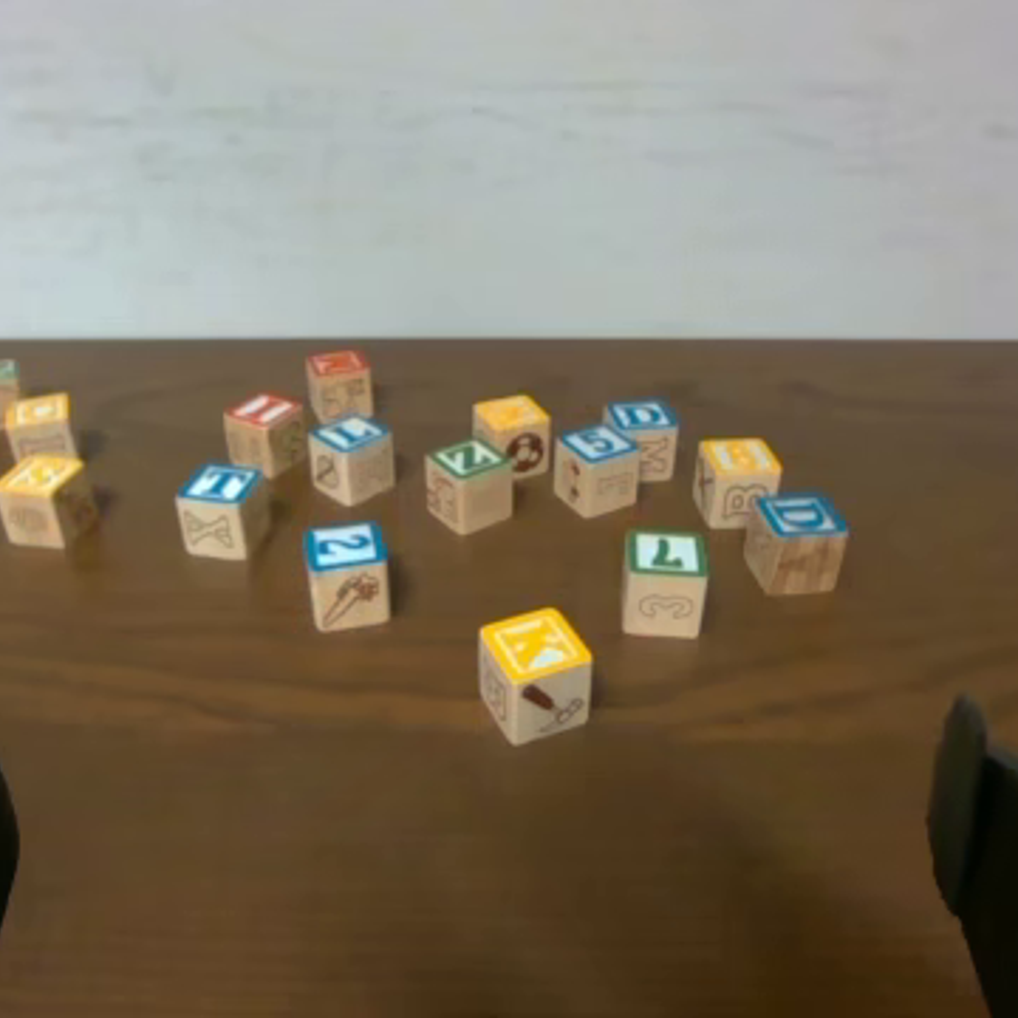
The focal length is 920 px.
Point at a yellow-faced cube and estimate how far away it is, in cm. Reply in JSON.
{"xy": [739, 467], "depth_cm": 41.3}
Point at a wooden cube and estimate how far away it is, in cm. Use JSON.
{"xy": [533, 648], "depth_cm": 31.0}
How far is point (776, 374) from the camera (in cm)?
55.8
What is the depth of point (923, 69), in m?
0.515
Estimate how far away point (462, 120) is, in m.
0.541
